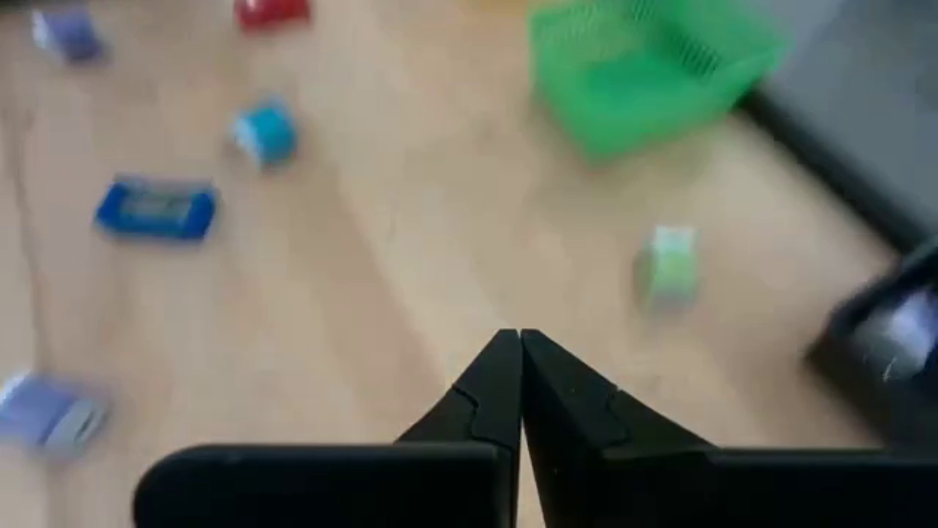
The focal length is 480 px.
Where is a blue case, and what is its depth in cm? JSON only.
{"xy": [164, 210], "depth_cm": 29.5}
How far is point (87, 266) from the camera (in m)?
0.289
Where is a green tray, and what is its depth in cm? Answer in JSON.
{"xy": [647, 65], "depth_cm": 39.0}
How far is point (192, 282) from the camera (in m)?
0.287
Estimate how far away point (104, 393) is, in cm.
25.3
